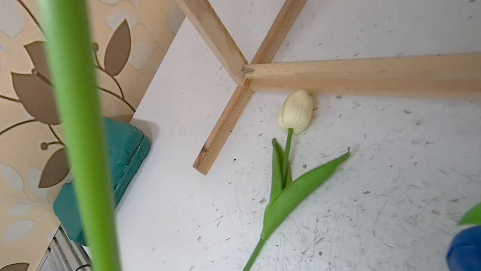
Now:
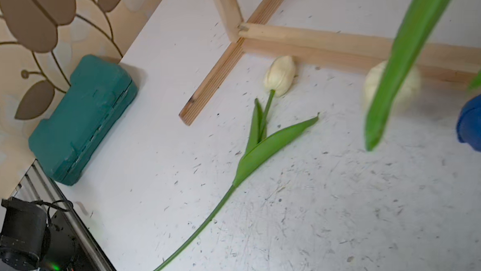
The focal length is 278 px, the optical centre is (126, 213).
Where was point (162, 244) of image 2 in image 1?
out of view
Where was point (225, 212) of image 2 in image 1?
[257, 270]
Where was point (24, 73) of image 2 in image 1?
[43, 145]
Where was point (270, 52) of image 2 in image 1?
[281, 88]
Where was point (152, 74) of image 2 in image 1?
[163, 126]
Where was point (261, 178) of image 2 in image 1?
[294, 228]
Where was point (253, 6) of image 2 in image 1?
[256, 46]
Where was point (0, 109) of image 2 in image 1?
[24, 182]
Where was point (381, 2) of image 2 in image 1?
[400, 16]
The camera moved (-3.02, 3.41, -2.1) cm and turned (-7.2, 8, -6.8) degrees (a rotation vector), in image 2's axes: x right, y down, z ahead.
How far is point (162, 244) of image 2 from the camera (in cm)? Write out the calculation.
In image 1: out of view, so can't triangulate
Depth by eye ≈ 38.9 cm
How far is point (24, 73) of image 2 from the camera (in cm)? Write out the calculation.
In image 1: (43, 145)
Lens distortion: small, but non-square pixels can throw off triangulation
Depth by eye ≈ 59.5 cm
